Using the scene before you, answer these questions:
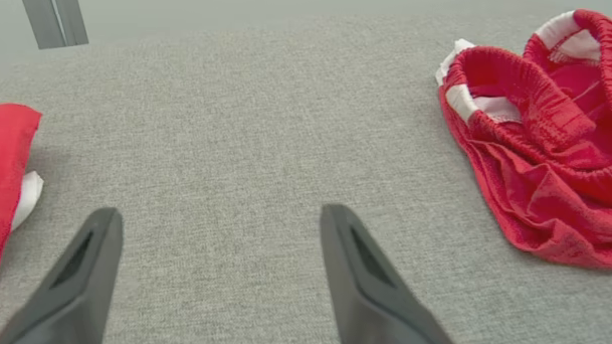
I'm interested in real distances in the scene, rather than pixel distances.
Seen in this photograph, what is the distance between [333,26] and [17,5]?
1.555 feet

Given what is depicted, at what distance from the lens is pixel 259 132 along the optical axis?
28.6 centimetres

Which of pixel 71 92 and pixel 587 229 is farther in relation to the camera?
pixel 71 92

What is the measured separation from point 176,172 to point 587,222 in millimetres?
181

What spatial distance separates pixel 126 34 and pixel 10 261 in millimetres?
555

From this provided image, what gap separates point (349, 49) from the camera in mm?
376

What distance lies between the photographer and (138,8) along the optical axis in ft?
2.190

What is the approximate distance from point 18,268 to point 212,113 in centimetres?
14.5

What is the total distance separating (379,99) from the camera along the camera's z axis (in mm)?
320

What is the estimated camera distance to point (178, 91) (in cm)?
31.9

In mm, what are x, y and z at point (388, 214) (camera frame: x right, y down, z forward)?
(37, 20, 242)

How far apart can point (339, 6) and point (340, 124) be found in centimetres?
49.4

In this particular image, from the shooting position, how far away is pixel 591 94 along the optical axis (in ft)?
0.838

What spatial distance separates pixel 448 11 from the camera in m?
0.443

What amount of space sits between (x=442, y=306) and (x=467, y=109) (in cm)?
11.0

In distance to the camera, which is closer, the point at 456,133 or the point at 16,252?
the point at 16,252

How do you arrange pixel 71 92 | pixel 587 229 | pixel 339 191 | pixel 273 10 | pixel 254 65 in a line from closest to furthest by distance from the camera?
pixel 587 229, pixel 339 191, pixel 71 92, pixel 254 65, pixel 273 10

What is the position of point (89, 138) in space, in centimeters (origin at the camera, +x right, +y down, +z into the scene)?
(-12.5, -2.0, 27.3)

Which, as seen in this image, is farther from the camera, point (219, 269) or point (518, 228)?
point (518, 228)

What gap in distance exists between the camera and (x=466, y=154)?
0.901 ft

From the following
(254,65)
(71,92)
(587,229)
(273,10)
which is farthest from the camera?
(273,10)

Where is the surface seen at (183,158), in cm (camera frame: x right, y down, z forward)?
(-6.6, -0.7, 26.4)

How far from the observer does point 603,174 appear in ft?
0.745
